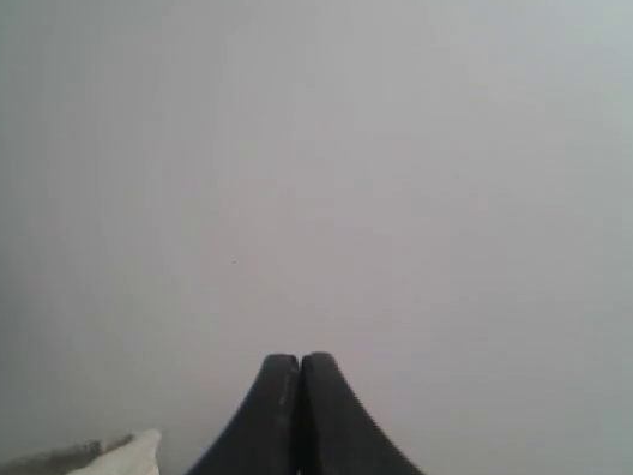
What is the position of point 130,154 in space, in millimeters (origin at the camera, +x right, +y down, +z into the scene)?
(-204, -91, 643)

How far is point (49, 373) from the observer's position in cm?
65.9

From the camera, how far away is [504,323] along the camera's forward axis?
61.6 cm

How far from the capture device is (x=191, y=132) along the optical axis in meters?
0.637

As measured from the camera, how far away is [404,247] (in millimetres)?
622

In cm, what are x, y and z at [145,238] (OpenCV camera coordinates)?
(-18.8, 0.1, 64.5)

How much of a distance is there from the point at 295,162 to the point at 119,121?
200mm

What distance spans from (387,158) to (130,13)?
32.1 cm

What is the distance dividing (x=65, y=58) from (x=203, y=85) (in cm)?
15.9

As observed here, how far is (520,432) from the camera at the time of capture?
61.9 centimetres

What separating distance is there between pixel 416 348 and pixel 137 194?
1.125 ft

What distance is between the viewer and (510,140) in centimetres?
61.0

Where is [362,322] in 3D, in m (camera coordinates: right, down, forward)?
(0.049, 0.089, 0.628)

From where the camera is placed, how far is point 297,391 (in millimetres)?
100

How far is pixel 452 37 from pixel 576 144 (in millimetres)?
163

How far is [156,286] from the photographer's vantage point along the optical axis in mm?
645

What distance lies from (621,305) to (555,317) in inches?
2.49

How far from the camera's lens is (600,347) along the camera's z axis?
609 mm
